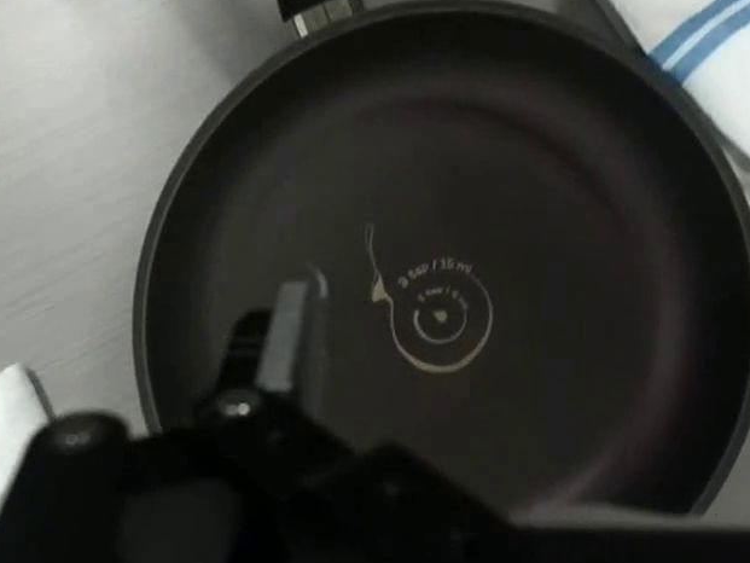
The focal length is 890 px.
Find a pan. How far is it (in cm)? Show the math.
Position in the image: (459, 167)
Endpoints: (207, 118), (742, 199)
Span in pixels = √((742 − 207)² + (199 − 118)²) = 541 px
True span ≈ 26.3 cm
Distance from the camera = focal length × true span ÷ span in pixels = 890 × 26.3 ÷ 541 = 43.3 cm
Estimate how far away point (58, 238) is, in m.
0.459
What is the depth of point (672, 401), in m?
0.478
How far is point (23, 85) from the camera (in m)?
0.455
